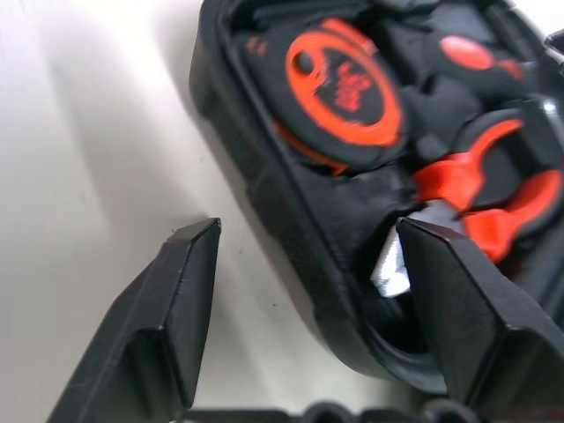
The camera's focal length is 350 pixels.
camera to the tape measure at x=339, y=84 distance pls
[a] 195 mm
[b] 117 mm
-> b
In terms of depth, which comes first from the camera: point x=312, y=297 or point x=455, y=283?
[a] point x=455, y=283
[b] point x=312, y=297
-> a
depth from camera for point x=324, y=166
[a] 109 mm
[b] 67 mm
[c] 178 mm
[d] 291 mm
-> a
In terms of depth, which comes first from the camera: point x=74, y=201 or point x=163, y=65?
[a] point x=163, y=65
[b] point x=74, y=201
-> b
Can you tell how far point x=161, y=205 is from the camera?
[a] 446 mm
[b] 52 mm
[c] 218 mm
[d] 107 mm
-> d
Estimate the distance that separates point x=312, y=297 and point x=324, y=166.
[a] 27 mm
[b] 12 mm
[c] 18 mm
[d] 40 mm
-> d
